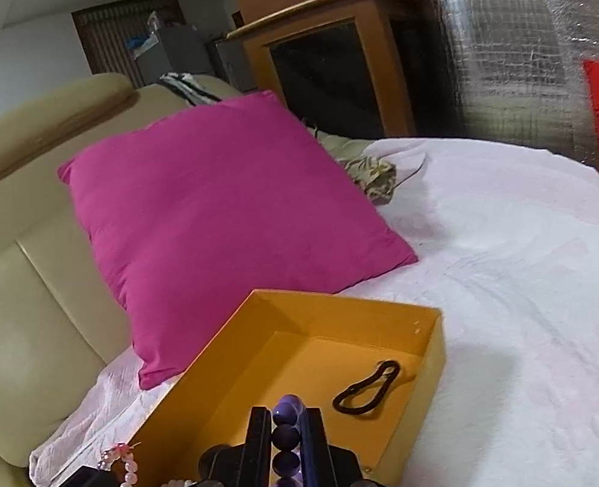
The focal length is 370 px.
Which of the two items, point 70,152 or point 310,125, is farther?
point 310,125

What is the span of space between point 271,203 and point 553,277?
0.36 m

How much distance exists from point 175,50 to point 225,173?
13.097 ft

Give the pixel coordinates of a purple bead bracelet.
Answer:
(288, 468)

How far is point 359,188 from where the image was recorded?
53.4cm

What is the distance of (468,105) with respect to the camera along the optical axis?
904 millimetres

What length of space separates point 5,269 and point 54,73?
3941mm

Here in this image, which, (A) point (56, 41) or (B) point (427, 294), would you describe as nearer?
(B) point (427, 294)

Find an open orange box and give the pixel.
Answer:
(425, 330)

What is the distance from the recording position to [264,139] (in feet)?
1.64

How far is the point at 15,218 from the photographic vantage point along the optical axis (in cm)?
49.5

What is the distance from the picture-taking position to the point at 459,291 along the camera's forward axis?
394mm

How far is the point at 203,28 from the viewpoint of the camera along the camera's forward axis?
439.2 centimetres

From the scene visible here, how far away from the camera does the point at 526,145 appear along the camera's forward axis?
2.800ft

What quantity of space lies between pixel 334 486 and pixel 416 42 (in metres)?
1.03

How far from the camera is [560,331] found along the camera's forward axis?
29.4 cm

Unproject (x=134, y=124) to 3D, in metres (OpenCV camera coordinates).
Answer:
(-0.337, -0.266, 0.701)

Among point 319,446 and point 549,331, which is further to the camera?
point 549,331

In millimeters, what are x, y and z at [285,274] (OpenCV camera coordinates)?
(-16, 35, 424)
